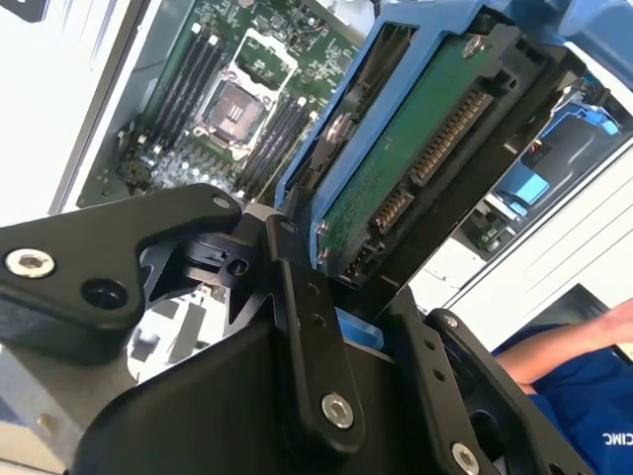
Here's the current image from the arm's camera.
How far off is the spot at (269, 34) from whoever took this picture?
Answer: From where the picture was taken, the spot at (269, 34) is about 44.3 centimeters away.
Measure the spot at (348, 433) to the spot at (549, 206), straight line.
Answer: The distance of the spot at (348, 433) from the spot at (549, 206) is about 40.3 centimeters.
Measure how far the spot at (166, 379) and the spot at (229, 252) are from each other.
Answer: The direct distance between the spot at (166, 379) and the spot at (229, 252) works out to 4.7 centimeters.
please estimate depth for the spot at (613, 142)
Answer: The camera sees the spot at (613, 142) at a depth of 35.5 centimeters.
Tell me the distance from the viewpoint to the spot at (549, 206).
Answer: The range from the camera to the spot at (549, 206) is 38.9 centimeters.
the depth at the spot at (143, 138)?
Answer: From where the picture was taken, the spot at (143, 138) is about 49.7 centimeters away.
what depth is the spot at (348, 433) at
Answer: The spot at (348, 433) is at a depth of 6.4 centimeters.
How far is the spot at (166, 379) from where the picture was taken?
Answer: The spot at (166, 379) is at a depth of 6.5 centimeters.
